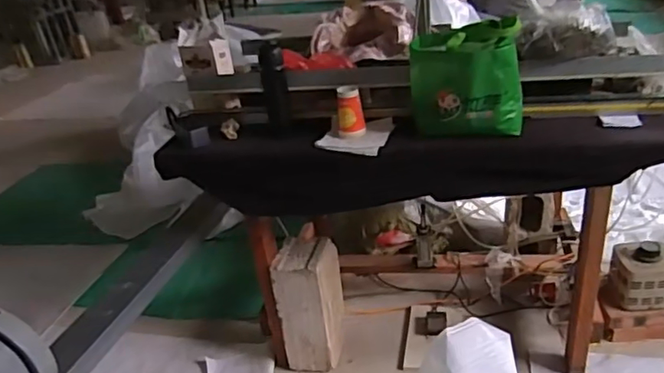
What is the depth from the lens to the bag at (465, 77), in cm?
128.6
